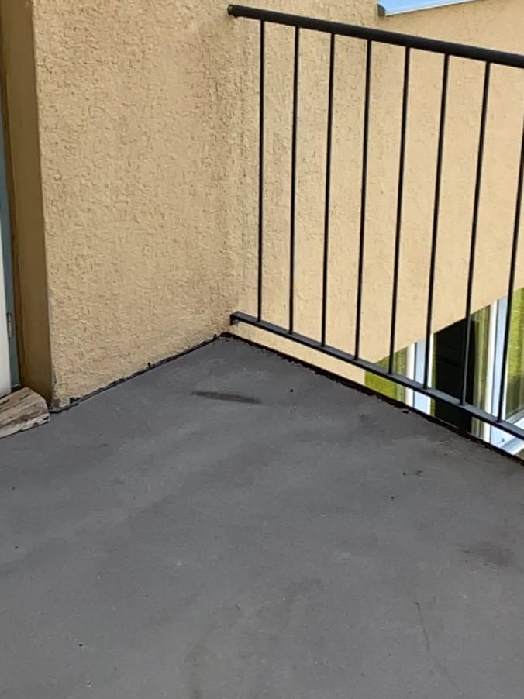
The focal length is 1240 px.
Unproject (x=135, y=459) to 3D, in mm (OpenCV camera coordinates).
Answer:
(-319, 273, 3191)

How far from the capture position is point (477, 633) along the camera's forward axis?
8.37ft

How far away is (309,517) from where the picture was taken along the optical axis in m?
2.95

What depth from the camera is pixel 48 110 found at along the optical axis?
3.14m

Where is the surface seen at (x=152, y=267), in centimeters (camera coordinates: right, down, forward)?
(-31, -24, 355)

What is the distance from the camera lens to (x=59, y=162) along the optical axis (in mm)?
3199

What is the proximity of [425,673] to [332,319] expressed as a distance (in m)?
1.97

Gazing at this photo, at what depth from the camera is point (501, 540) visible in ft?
9.33

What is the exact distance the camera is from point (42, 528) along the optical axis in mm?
2905

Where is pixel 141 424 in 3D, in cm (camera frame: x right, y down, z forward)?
(-32, 20, 336)

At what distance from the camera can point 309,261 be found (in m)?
4.08

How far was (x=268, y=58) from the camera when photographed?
12.0ft

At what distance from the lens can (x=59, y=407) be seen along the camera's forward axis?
345 centimetres

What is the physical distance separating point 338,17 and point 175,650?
212 cm
